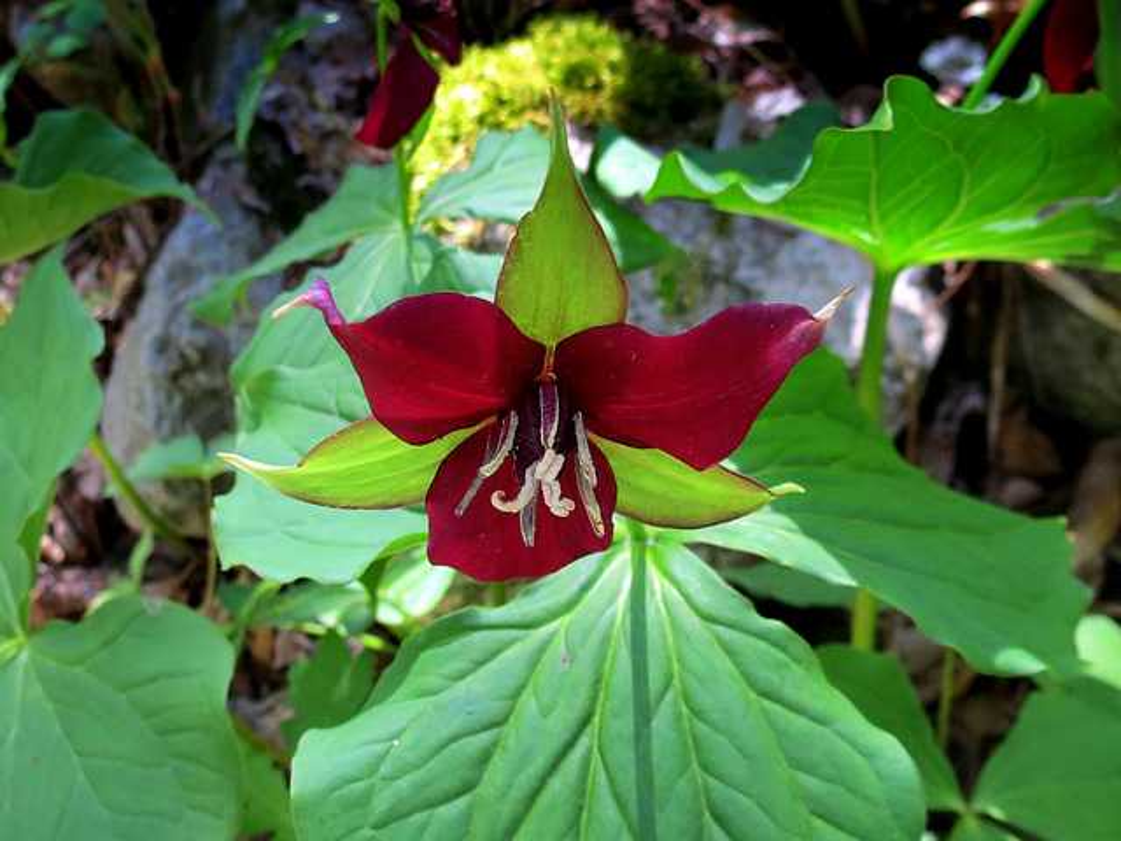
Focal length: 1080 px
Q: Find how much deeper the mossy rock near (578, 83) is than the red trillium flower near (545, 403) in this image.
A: 149 mm
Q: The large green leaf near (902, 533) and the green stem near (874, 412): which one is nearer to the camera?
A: the large green leaf
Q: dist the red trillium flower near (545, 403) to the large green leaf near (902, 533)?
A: 71 mm
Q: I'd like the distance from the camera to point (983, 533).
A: 171 mm
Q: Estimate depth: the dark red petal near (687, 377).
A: 120 mm
